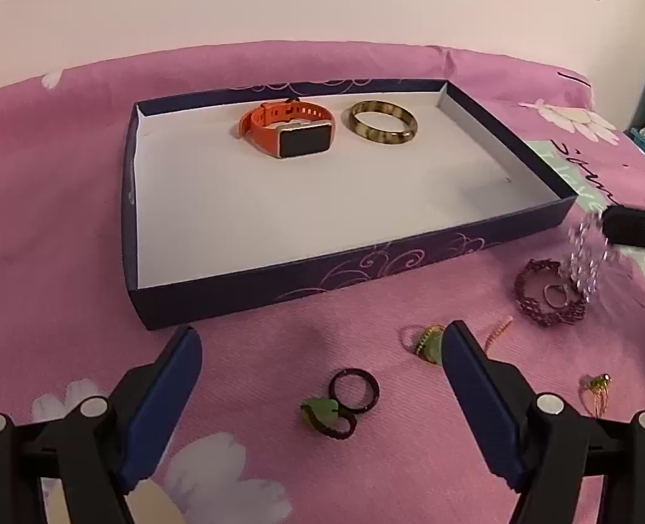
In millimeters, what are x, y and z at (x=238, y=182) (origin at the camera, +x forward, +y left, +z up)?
(245, 55, 52)

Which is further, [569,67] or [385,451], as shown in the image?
[569,67]

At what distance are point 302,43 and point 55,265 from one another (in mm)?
307

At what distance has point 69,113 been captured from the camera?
0.928ft

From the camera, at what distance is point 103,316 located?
0.557 feet

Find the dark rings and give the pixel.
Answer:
(355, 390)

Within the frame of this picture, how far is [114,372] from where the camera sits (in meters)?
0.152

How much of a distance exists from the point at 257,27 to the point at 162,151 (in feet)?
0.562

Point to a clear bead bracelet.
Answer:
[586, 256]

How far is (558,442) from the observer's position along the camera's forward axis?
0.197 feet

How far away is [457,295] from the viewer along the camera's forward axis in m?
0.205

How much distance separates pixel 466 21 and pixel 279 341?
44.0 cm

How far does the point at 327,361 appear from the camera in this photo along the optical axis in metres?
0.172

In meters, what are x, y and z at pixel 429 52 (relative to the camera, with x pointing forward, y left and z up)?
(0.387, -0.127, 0.243)

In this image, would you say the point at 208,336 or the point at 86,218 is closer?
the point at 208,336

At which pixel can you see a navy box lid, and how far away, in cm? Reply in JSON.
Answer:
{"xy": [317, 284], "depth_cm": 18.9}

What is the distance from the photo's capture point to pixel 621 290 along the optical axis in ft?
0.714

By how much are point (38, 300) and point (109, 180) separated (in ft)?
0.350

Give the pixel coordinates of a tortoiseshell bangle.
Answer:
(383, 122)

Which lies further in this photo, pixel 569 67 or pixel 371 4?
pixel 569 67

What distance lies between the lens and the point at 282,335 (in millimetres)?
179

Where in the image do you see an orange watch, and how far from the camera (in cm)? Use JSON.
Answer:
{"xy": [287, 128], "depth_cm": 25.1}

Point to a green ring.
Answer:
(320, 412)
